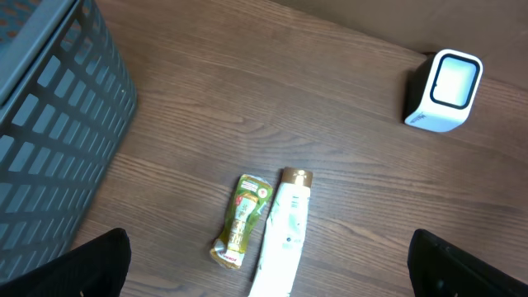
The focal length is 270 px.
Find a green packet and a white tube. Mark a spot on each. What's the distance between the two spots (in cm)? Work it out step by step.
Green packet: pixel (253, 192), depth: about 39.9 cm
White tube: pixel (285, 233), depth: about 40.7 cm
Gap in the image plane: about 8.0 cm
Depth gap = 40.7 - 39.9 = 0.8 cm
Total distance = sqrt(gap in the image plane^2 + depth gap^2) = sqrt(8.0^2 + 0.8^2) = 8.0 cm
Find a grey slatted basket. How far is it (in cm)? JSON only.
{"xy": [68, 97], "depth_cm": 25.4}
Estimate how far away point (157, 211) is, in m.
0.423
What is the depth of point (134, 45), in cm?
47.9
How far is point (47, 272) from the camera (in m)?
0.063
